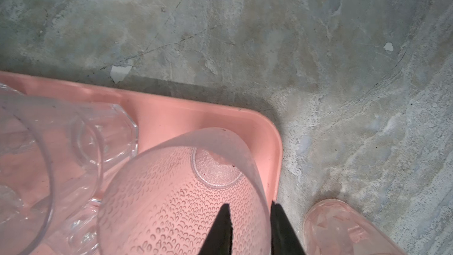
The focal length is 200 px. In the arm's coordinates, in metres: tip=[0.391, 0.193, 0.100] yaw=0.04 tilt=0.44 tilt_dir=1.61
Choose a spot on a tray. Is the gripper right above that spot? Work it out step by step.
Tray: at (172, 110)
Going straight down, the gripper lands at: (248, 155)
Error right in the picture ≈ -0.071 m
Error up in the picture ≈ 0.040 m
Picture right, in the arm's axes = (cos(yaw), sin(yaw)) = (cos(0.04), sin(0.04)) = (0.999, 0.040)
Picture up, in the arm's axes = (-sin(yaw), cos(yaw)) = (-0.040, 0.999)
Move = error right * picture right + error up * picture up = -0.071 * (0.999, 0.040) + 0.040 * (-0.040, 0.999) = (-0.073, 0.037) m
Goal = tip + move = (0.391, 0.193) + (-0.073, 0.037) = (0.318, 0.230) m
Length of the move = sqrt((-0.073)^2 + 0.037^2) = 0.082 m
Lined up (within 0.02 m)? 0.082 >= 0.02, so no
